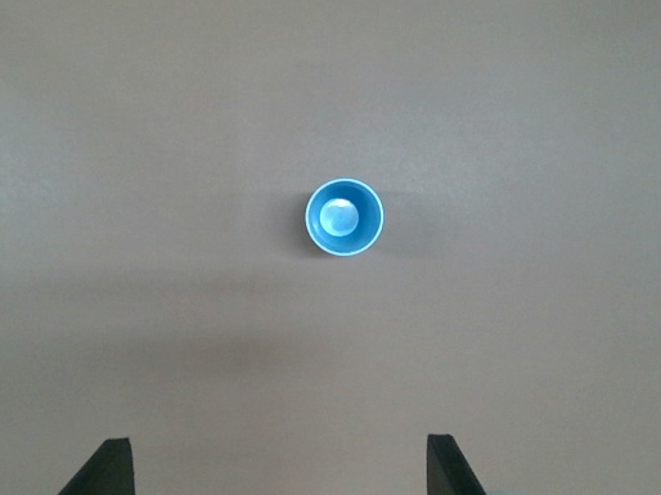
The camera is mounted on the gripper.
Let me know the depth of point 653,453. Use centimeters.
Approximately 64.1 cm.
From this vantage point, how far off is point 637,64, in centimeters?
61.2 cm from the camera.
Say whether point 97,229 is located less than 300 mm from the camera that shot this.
no
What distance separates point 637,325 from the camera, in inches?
It's about 24.8 in away.
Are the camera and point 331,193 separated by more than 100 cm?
no
